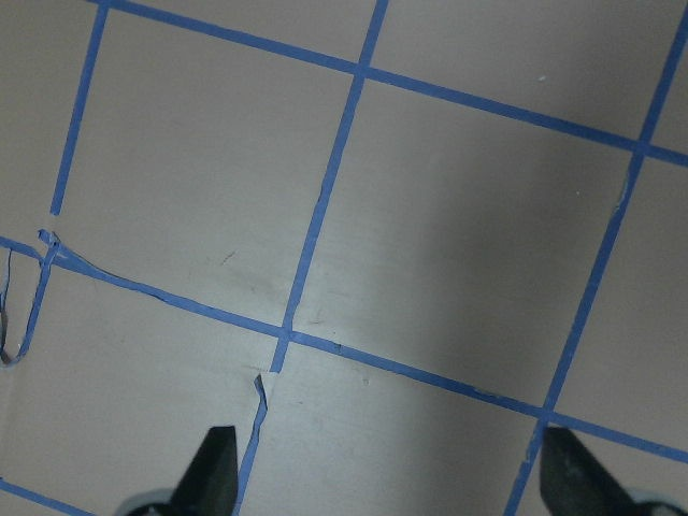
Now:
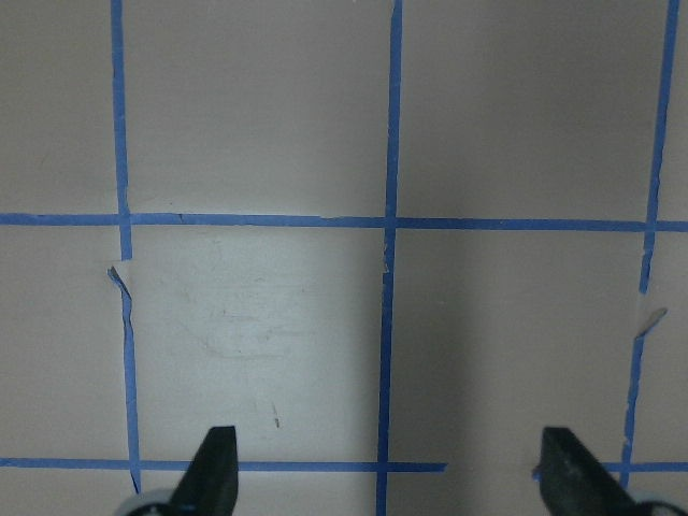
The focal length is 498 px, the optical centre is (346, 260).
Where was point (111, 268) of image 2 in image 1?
[258, 375]
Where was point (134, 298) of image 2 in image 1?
[270, 410]
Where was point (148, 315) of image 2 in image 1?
[278, 429]
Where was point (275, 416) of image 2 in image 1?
out of view
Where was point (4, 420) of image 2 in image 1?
[113, 482]
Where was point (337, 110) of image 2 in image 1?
[524, 293]
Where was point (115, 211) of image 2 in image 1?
[279, 324]
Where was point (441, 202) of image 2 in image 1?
[602, 411]
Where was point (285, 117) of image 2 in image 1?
[470, 285]
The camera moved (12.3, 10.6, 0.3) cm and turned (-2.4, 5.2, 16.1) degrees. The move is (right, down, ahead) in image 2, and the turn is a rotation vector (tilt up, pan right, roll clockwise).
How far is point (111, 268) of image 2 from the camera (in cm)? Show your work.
Match in image 1: (258, 375)
Lens distortion: small
Corrected for the turn = (258, 375) rotated by (2.4, -5.2, -16.1) degrees = (245, 382)
Disparity in x = 245 - 111 = 134 px
Pixels from centre = 245 - 346 = -101 px
Depth = (focal length · move right - pixels from centre · move ahead) / disparity = (498 · 12.3 - (-101) · 0.3) / 134 = (6125.4 - (-30.3)) / 134 = 6155.7 / 134 = 45.9 cm
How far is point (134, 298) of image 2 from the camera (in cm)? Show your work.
Match in image 1: (270, 410)
Lens distortion: small
Corrected for the turn = (270, 410) rotated by (2.4, -5.2, -16.1) degrees = (267, 411)
Disparity in x = 267 - 134 = 133 px
Pixels from centre = 267 - 346 = -79 px
Depth = (focal length · move right - pixels from centre · move ahead) / disparity = (498 · 12.3 - (-79) · 0.3) / 133 = (6125.4 - (-23.7)) / 133 = 6149.1 / 133 = 46.2 cm
